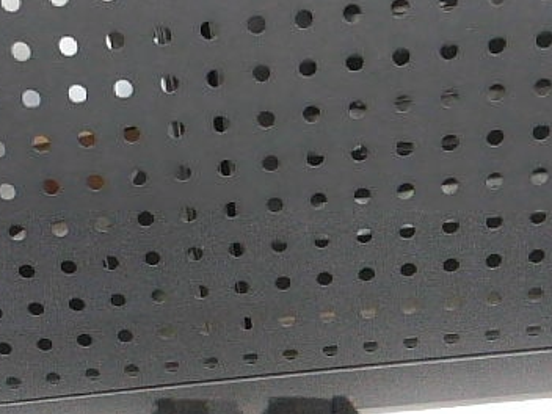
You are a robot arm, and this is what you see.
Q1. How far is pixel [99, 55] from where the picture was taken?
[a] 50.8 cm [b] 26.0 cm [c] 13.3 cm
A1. b

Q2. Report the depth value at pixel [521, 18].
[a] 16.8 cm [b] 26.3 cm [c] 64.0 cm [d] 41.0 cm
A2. b

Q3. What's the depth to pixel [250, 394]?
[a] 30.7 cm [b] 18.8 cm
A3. a

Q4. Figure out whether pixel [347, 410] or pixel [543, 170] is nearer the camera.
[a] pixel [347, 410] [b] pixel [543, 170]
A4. a

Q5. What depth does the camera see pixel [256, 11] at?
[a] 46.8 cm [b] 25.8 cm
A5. b

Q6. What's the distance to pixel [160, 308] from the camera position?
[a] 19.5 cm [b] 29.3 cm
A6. b

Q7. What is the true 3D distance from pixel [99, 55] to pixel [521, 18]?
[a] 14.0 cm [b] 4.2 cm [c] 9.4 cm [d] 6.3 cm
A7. a

